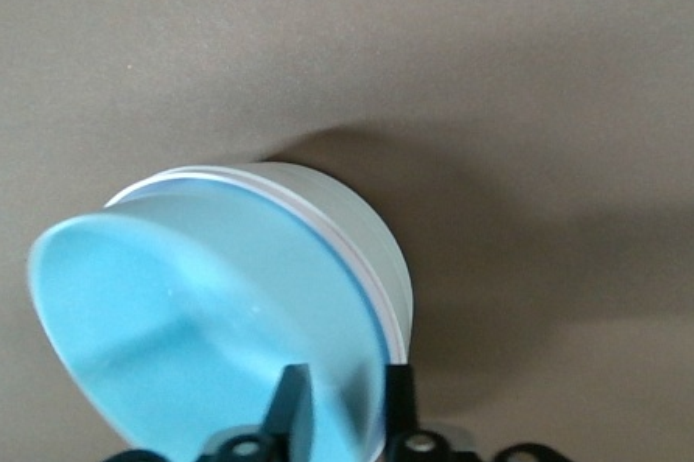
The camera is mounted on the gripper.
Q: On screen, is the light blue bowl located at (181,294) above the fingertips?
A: yes
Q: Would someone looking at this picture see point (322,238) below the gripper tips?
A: no
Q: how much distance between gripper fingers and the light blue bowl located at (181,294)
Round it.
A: 8 centimetres
